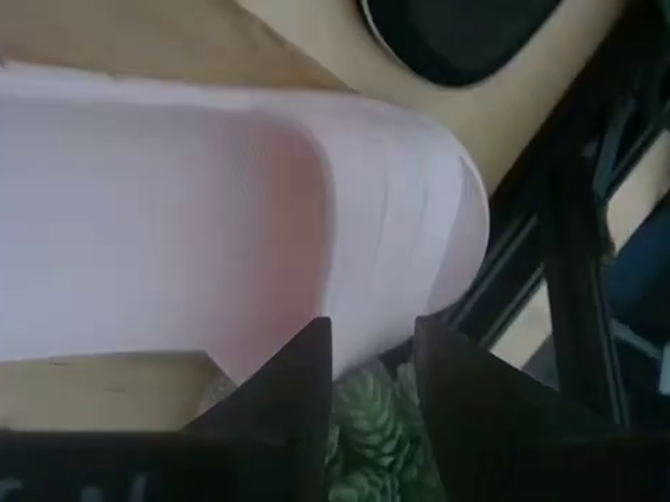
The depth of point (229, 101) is 14.4 cm.
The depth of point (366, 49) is 16.7 cm.
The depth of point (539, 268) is 29.8 cm.
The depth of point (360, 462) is 15.8 cm.
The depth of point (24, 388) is 16.2 cm.
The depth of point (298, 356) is 8.1 cm.
